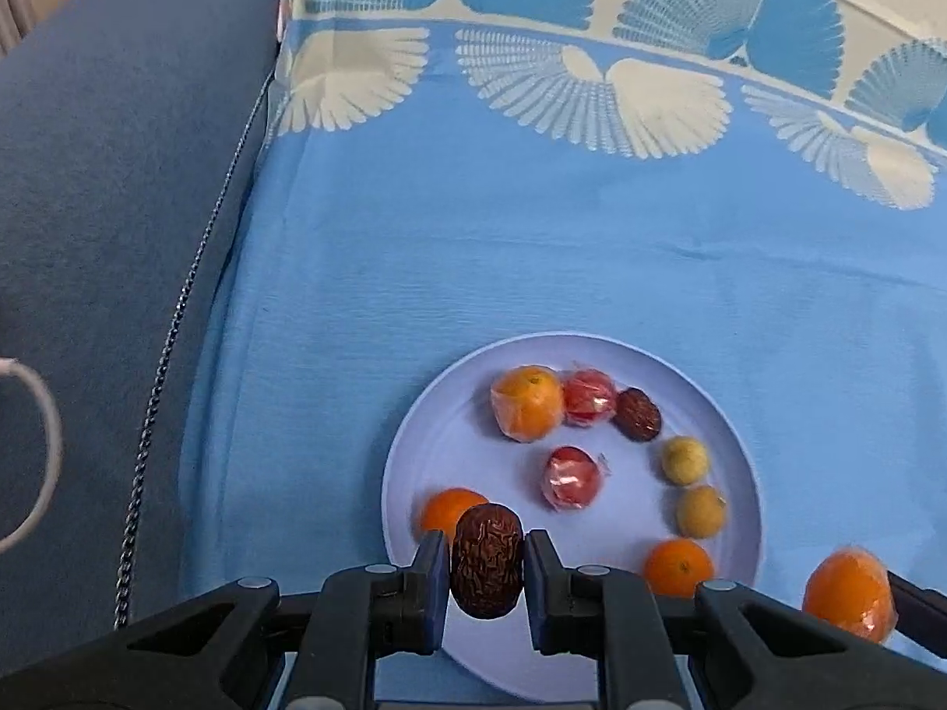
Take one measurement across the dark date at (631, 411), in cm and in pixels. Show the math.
Physical span ~ 3.2 cm
Endpoints: (617, 397), (657, 437)
Span in pixels = sqrt((657 - 617)**2 + (437 - 397)**2) = 57 px
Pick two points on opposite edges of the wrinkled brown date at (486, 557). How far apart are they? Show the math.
Physical span ~ 2.8 cm
Endpoints: (485, 620), (488, 503)
Span in pixels = sqrt((488 - 485)**2 + (620 - 503)**2) = 117 px
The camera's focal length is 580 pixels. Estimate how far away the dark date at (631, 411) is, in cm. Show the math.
Distance = focal length * physical span / span in pixels = 580 * 3.2 / 57 = 32.6 cm
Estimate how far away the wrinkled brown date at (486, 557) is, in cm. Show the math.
Distance = focal length * physical span / span in pixels = 580 * 2.8 / 117 = 13.9 cm
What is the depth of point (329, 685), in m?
0.065
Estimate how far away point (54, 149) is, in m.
0.202
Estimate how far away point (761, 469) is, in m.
0.326
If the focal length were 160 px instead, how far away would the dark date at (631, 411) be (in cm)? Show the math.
Distance = focal length * physical span / span in pixels = 160 * 3.2 / 57 = 9.0 cm
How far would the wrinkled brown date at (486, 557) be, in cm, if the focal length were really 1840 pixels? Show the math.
Distance = focal length * physical span / span in pixels = 1840 * 2.8 / 117 = 44.0 cm
